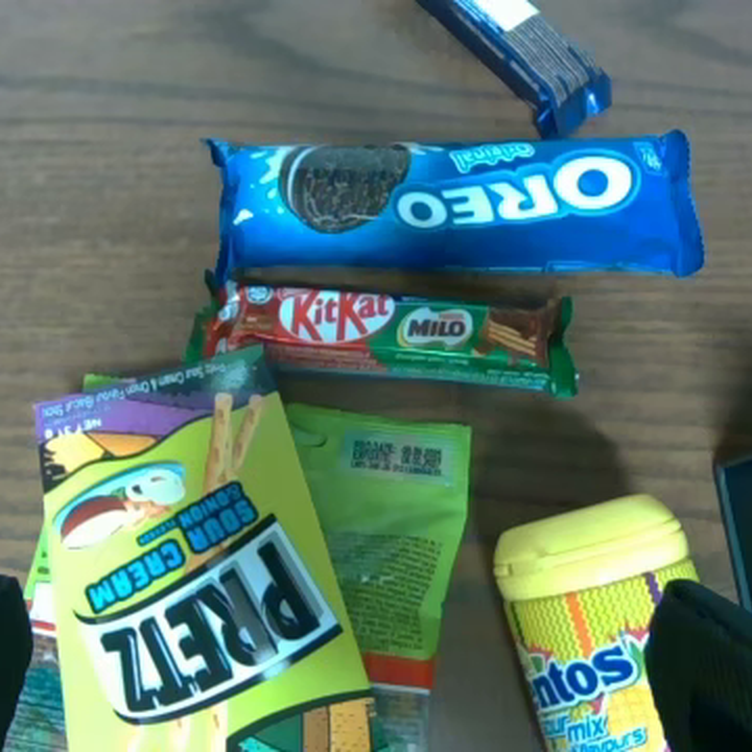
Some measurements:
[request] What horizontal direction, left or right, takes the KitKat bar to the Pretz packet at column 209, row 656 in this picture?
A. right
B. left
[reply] B
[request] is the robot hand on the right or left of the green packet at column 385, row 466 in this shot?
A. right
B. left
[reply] B
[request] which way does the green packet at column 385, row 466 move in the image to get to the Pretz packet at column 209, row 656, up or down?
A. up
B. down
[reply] B
